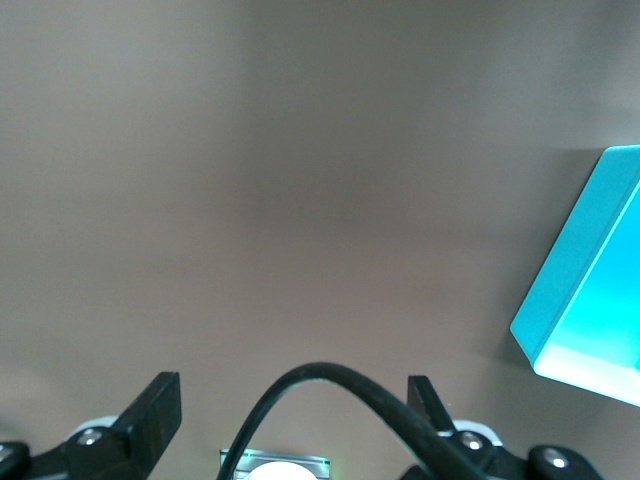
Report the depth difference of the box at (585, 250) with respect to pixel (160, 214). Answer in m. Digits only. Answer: -0.080
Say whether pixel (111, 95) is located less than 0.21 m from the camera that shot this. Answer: No.
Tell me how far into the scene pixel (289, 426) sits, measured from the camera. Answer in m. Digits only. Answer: 0.671
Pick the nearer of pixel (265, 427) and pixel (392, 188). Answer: pixel (392, 188)
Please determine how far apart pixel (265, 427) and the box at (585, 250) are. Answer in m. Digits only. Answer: 0.565
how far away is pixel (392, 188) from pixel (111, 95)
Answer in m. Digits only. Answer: 0.400
